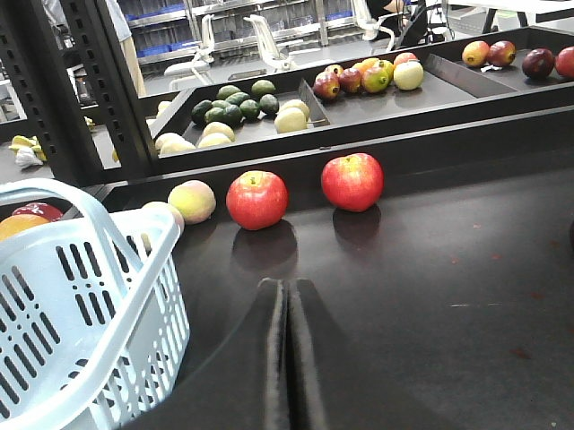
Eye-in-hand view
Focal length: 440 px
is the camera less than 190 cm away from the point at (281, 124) Yes
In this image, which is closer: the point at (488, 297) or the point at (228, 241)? The point at (488, 297)
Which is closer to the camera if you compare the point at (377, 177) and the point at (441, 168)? The point at (377, 177)
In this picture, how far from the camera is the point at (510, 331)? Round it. 44 cm
